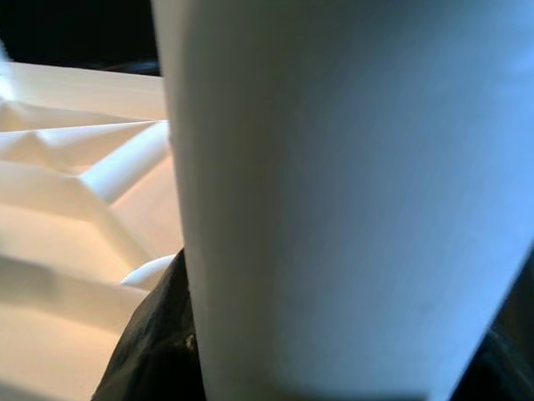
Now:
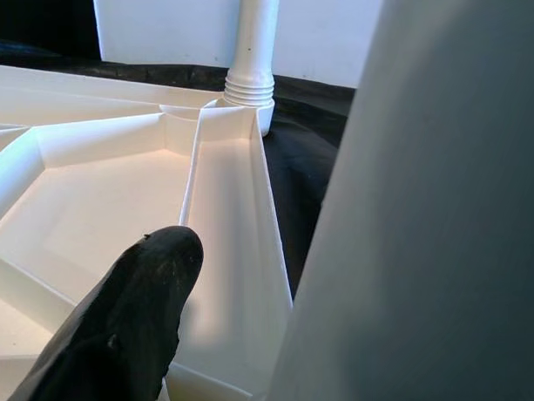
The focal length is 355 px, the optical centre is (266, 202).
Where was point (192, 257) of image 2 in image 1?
on the gripper
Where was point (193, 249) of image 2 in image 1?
on the gripper
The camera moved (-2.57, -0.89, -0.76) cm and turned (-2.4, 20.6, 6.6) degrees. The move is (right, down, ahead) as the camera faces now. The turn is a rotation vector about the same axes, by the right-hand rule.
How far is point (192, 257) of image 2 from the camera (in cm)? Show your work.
Same point in image 1: it moves with the camera, so can't triangulate
Estimated depth ≈ 9.9 cm
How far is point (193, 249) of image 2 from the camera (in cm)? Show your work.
Same point in image 1: it moves with the camera, so can't triangulate
Estimated depth ≈ 10.2 cm
